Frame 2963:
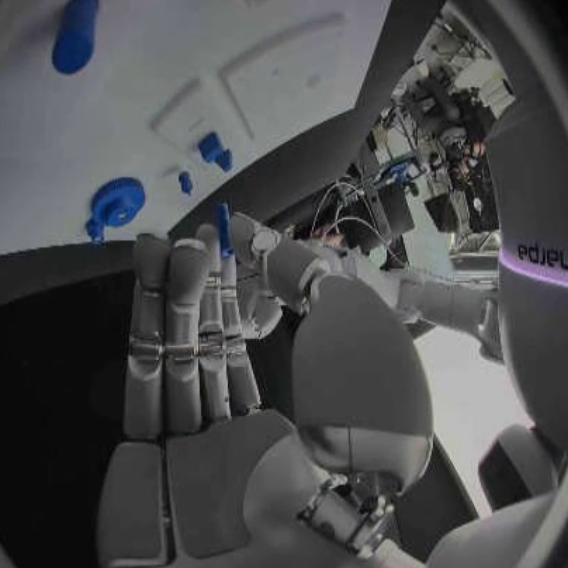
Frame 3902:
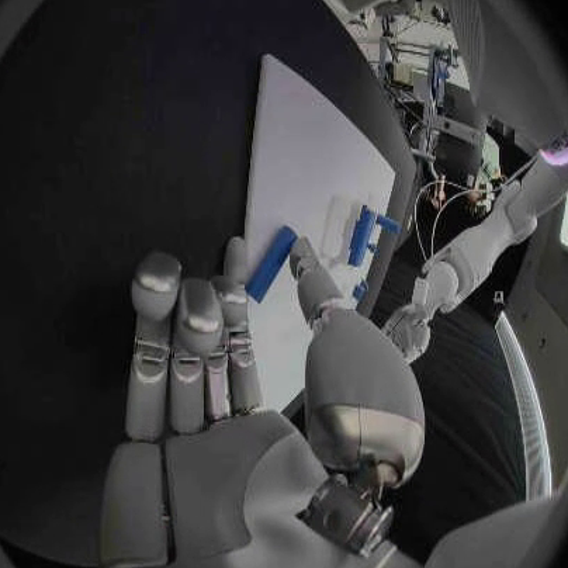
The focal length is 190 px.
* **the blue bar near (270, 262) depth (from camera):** 5.6 inches
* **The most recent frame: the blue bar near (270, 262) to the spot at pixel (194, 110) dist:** 3.7 inches
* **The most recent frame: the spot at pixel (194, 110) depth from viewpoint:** 3.0 inches
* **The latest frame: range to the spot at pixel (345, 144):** 6.8 inches
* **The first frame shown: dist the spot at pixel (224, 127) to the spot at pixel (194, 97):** 2.1 inches
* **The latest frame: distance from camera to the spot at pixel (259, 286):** 5.5 inches
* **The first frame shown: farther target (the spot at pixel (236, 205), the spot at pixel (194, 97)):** The spot at pixel (236, 205)
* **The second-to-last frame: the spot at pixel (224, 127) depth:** 6.5 inches
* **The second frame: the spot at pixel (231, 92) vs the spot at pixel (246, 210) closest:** The spot at pixel (231, 92)
